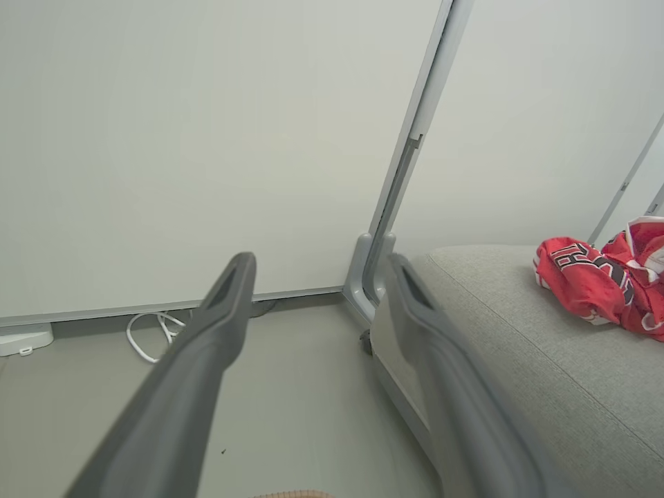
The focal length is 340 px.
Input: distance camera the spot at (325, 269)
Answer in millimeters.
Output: 855 mm.
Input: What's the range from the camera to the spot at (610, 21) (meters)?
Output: 0.807 m.
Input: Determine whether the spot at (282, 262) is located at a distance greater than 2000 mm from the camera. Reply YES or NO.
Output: NO.
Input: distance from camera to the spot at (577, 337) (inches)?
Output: 16.5 in.
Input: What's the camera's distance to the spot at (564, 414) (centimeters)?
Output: 36.6 cm.
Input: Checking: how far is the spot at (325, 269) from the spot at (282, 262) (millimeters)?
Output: 124 mm.
